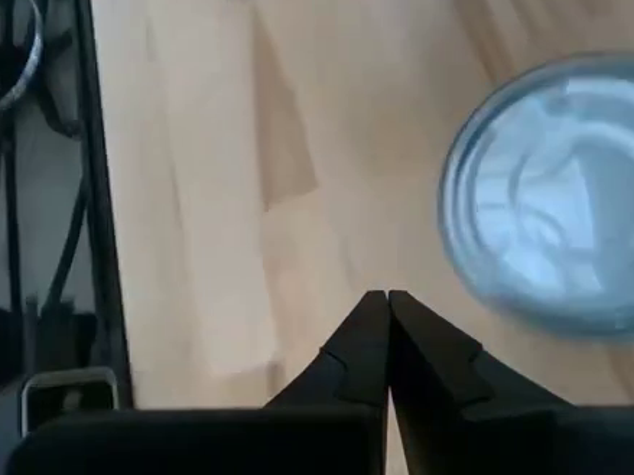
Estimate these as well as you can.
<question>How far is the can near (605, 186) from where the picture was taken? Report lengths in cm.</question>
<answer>13</answer>
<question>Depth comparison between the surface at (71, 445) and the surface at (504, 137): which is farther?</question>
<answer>surface at (504, 137)</answer>
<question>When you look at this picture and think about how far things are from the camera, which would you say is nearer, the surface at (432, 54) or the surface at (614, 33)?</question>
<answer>surface at (614, 33)</answer>
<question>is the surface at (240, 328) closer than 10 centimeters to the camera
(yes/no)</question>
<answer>No.</answer>
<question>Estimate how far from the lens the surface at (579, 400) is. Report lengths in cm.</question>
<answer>15</answer>
